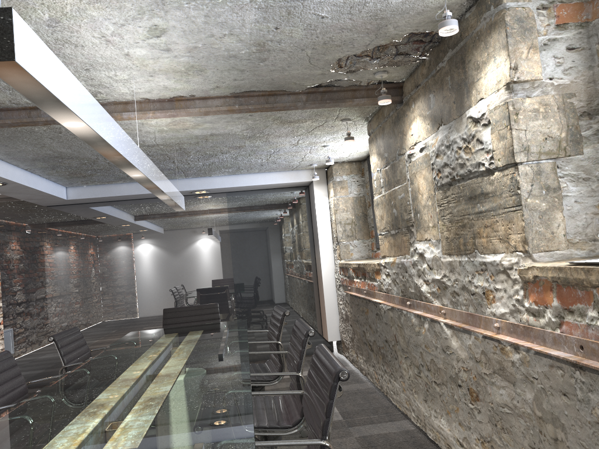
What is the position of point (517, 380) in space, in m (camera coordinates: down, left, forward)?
(0.61, -0.86, 2.04)

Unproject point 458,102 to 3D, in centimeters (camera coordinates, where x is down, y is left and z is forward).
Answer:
(-56, -72, 236)

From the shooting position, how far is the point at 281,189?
20.5 feet

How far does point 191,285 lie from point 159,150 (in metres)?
2.23

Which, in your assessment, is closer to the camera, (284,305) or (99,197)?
(99,197)

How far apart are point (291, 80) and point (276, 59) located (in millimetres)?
330

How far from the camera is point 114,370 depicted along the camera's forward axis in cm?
252

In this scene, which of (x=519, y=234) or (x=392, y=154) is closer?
(x=519, y=234)

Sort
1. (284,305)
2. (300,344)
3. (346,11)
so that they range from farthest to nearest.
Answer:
(284,305) > (300,344) > (346,11)

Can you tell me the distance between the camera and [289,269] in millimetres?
6186

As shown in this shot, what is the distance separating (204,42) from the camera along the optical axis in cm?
228

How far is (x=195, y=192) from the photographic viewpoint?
19.3 ft

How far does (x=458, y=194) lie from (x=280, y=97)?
1246mm

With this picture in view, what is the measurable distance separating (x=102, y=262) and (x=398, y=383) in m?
3.84

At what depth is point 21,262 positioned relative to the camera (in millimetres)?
5885

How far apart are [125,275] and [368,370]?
121 inches

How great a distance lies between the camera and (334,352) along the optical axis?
6.17 metres

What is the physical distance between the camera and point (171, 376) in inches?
88.5

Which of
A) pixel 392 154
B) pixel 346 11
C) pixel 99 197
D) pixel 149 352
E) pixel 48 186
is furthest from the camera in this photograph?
pixel 99 197

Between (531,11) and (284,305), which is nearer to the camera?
(531,11)

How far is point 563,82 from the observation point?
194 centimetres

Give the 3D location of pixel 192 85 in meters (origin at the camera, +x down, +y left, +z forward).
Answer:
(-0.75, 0.58, 2.80)

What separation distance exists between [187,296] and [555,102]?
192 inches
